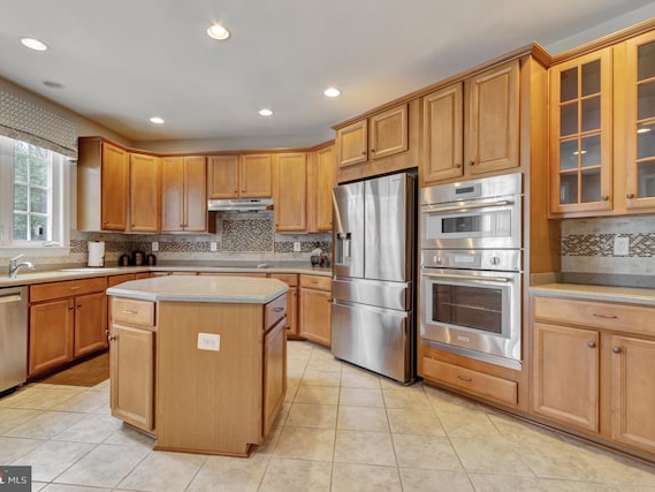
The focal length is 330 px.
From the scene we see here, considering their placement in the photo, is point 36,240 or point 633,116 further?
point 36,240

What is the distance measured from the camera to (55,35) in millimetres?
2308

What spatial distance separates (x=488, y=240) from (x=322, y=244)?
243 centimetres

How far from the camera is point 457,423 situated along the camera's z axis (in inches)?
84.0

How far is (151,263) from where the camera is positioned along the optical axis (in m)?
4.57

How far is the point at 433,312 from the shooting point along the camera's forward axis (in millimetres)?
2585

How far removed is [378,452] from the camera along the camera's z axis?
182 centimetres

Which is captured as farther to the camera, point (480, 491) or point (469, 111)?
point (469, 111)

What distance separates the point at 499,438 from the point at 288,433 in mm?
1244

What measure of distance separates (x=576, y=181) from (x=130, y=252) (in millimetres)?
5053

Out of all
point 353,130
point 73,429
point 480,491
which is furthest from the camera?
point 353,130

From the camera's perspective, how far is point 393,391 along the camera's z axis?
262 centimetres

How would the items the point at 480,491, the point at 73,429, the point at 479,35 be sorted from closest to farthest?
the point at 480,491
the point at 73,429
the point at 479,35

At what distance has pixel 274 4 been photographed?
2.05 m

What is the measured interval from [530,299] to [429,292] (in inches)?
26.6

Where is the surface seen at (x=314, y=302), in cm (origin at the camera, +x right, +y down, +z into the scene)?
(-15, 64, 377)

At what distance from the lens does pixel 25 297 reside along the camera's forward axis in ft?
8.39

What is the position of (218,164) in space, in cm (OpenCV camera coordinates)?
(-144, -107, 431)

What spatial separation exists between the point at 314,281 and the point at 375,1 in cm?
261

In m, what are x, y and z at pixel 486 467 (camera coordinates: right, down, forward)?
(0.81, 1.13, 1.71)

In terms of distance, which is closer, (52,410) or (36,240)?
(52,410)

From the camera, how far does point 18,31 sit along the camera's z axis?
2.27 metres

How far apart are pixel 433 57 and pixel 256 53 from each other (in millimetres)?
1399
